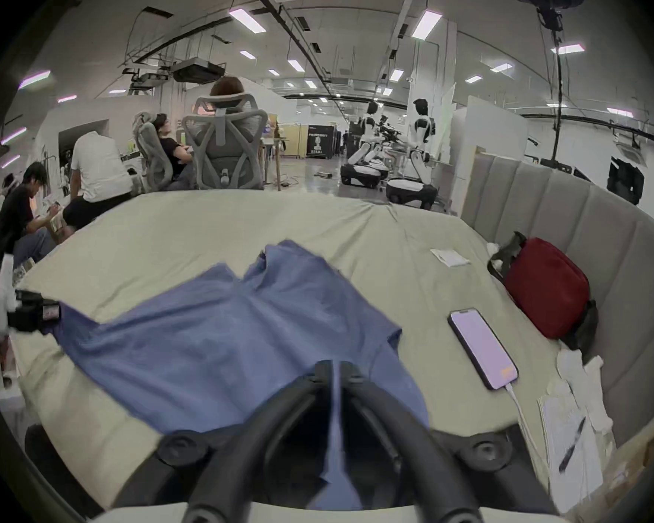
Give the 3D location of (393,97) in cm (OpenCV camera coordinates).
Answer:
(204.9, -532.5, 527.8)

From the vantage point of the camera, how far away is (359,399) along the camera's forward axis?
0.072m

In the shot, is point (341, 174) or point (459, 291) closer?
point (459, 291)

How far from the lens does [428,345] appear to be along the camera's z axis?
286 millimetres

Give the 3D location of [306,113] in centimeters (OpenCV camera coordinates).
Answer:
(-76.4, -499.4, 604.7)

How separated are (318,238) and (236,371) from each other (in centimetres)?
40.2

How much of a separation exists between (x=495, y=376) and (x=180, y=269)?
621 millimetres

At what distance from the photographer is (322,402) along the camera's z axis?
78 mm

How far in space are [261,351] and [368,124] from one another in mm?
3671

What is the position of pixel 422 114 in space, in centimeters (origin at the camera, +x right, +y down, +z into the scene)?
(123.0, -197.0, 218.2)

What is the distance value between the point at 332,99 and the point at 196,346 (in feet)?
25.745

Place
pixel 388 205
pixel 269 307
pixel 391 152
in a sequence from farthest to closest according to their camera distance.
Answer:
1. pixel 391 152
2. pixel 388 205
3. pixel 269 307

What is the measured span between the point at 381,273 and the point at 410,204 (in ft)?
8.519

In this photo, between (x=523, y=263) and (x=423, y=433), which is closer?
(x=423, y=433)

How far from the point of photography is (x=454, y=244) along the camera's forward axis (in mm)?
608

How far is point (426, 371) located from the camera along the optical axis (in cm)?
24.7

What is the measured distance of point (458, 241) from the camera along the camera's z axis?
63.4 cm

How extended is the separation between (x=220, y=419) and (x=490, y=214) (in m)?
0.961

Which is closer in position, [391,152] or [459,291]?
[459,291]

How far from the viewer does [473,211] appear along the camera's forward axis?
779mm

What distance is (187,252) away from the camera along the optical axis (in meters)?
0.461

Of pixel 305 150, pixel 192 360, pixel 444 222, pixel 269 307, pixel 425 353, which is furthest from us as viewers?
pixel 305 150

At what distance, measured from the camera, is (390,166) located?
377.4cm
